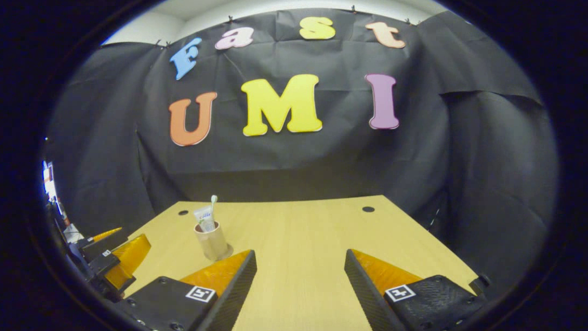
the spot at [205, 118] depth (from camera): 74 centimeters.
the spot at [287, 183]/the spot at [276, 295] farther from lens: The spot at [287, 183].
the spot at [371, 80] z distance from camera: 64 centimeters.
the spot at [281, 302] vs the spot at [326, 77] closest: The spot at [281, 302].
